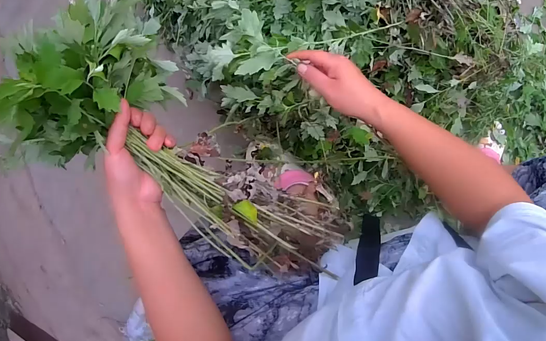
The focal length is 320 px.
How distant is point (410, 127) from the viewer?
333 millimetres

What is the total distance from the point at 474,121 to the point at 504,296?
0.53 metres

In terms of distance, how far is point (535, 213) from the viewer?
240 millimetres

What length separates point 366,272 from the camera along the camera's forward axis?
15.16 inches

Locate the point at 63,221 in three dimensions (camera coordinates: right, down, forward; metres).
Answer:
(-0.712, 0.202, 0.892)

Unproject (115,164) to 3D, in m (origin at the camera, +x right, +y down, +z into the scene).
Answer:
(-0.156, 0.000, 0.285)

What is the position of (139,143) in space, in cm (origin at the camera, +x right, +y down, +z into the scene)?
(-14.0, -2.4, 30.9)

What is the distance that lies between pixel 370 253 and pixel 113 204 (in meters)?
0.33

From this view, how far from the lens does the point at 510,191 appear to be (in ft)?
0.93

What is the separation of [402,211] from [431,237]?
40.1 centimetres

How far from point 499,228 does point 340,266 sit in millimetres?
250

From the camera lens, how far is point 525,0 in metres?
0.59

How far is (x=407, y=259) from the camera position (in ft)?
1.19

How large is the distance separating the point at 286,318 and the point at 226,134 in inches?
19.92

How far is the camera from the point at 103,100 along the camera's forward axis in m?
0.25

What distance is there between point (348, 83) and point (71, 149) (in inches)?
12.58

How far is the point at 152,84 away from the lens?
32.8 centimetres

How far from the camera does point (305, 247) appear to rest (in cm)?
41.9
